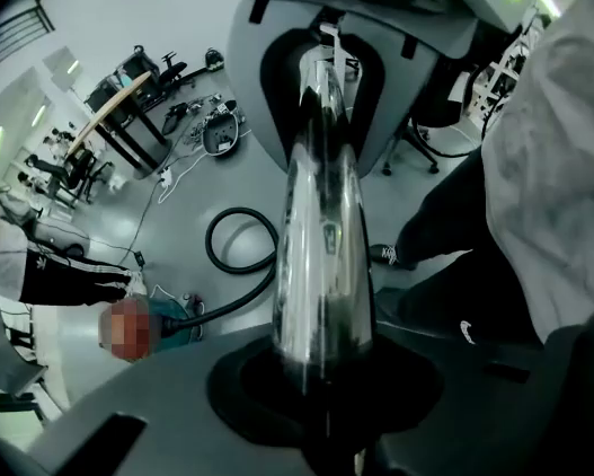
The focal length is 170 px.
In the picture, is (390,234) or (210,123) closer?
(390,234)

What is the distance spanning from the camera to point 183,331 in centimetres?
72.2

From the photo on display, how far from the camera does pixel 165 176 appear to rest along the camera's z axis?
4.328ft

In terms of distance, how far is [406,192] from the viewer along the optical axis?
3.106 feet

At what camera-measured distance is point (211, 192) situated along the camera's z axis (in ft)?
3.865

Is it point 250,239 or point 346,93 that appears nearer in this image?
point 250,239

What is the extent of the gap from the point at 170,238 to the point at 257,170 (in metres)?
0.786

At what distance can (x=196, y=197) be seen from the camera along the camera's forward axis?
1.186 metres

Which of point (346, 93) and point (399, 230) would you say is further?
point (346, 93)

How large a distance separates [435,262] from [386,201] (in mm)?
471

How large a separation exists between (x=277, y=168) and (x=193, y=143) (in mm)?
1030

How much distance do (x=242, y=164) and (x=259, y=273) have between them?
833mm

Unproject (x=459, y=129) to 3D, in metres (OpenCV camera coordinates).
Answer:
(1.633, -1.144, 1.106)

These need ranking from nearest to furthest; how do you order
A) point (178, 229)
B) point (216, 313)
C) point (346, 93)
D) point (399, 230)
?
1. point (216, 313)
2. point (399, 230)
3. point (178, 229)
4. point (346, 93)

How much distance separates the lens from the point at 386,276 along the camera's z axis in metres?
0.809

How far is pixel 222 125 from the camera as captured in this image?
131.2 centimetres

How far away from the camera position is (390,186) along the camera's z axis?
976 millimetres

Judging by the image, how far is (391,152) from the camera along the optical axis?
0.963 meters

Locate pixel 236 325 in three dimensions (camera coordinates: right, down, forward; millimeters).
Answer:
(-332, 463, 846)

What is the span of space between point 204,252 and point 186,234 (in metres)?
0.224

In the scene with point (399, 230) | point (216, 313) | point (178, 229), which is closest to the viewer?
point (216, 313)

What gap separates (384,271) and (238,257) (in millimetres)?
818

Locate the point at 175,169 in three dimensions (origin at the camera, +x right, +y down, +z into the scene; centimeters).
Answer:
(-112.2, -60.9, 135.8)
